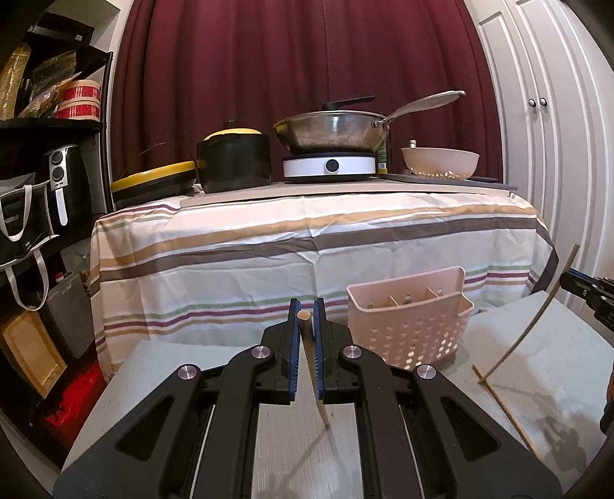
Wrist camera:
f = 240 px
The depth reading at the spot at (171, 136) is 0.82 m.
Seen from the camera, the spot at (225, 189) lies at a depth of 0.59 m.
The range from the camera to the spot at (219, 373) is 0.07 m.
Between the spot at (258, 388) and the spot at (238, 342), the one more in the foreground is the spot at (258, 388).
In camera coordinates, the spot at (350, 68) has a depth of 0.77 m.
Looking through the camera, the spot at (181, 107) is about 0.78 m away.
